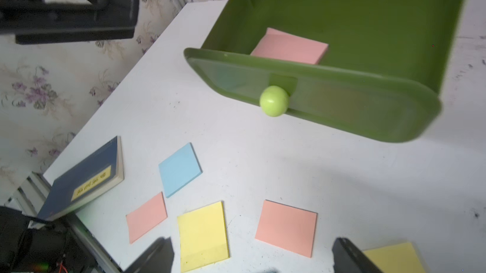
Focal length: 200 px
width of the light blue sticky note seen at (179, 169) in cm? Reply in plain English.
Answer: About 7.9 cm.
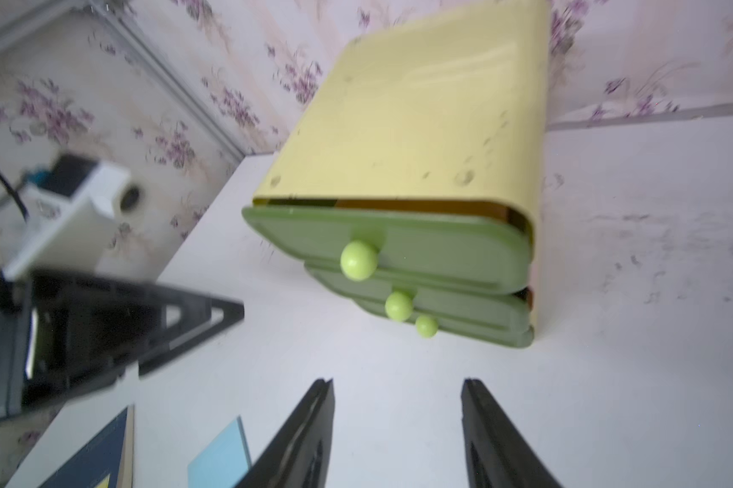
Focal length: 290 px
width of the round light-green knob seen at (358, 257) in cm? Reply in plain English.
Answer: About 2.3 cm.
